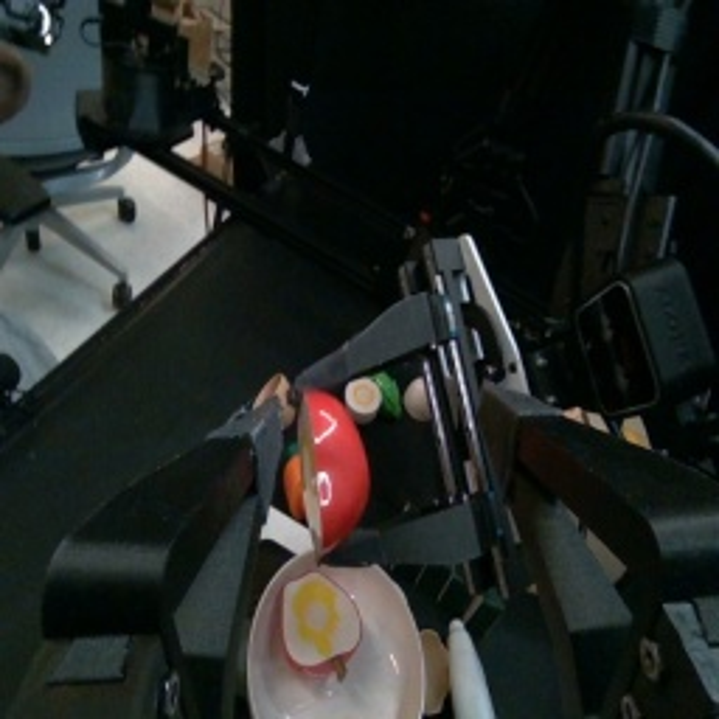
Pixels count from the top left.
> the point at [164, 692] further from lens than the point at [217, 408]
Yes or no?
no
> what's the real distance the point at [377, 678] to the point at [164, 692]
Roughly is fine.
Close to 228mm.
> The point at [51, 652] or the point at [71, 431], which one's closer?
The closer one is the point at [51, 652].
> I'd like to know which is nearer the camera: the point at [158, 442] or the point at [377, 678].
The point at [377, 678] is closer.
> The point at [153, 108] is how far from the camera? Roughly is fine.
Its depth is about 607mm.
